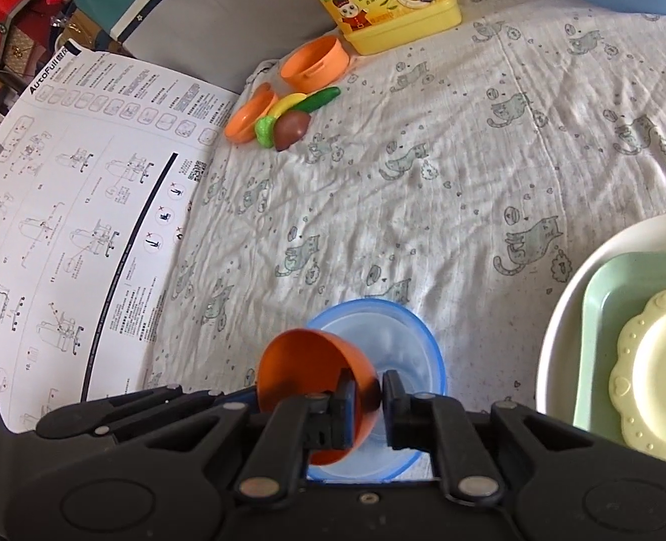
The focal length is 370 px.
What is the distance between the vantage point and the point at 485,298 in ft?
0.69

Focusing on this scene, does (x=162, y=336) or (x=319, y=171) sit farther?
(x=162, y=336)

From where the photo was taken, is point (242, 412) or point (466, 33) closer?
point (242, 412)

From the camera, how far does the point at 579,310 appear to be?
0.533 ft

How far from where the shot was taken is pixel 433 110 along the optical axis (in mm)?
310

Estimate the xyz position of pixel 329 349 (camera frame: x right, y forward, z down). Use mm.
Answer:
(-2, 154, 33)

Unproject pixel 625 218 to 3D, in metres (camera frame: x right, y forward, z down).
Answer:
(0.177, 0.175, -0.035)

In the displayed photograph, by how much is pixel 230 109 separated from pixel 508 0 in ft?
1.79

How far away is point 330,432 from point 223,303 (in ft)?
0.94

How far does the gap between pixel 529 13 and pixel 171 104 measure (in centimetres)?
62.1

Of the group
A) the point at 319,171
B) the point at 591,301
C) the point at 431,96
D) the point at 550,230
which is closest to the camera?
the point at 591,301

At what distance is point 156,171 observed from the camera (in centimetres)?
56.1

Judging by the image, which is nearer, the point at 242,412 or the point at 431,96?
the point at 242,412

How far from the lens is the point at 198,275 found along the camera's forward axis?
0.42 metres

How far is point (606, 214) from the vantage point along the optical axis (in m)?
0.18

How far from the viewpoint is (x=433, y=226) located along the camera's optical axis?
0.843 feet

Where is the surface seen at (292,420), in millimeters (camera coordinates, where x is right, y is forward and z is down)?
(-10, 81, 34)

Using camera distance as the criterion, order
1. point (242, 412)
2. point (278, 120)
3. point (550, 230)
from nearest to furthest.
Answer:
point (242, 412) → point (550, 230) → point (278, 120)

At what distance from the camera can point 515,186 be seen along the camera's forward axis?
234mm

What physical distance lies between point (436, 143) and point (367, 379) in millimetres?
228

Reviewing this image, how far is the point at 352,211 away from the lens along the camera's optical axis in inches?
12.19

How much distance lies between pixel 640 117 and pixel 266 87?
512mm

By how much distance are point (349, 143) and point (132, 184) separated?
1.287ft
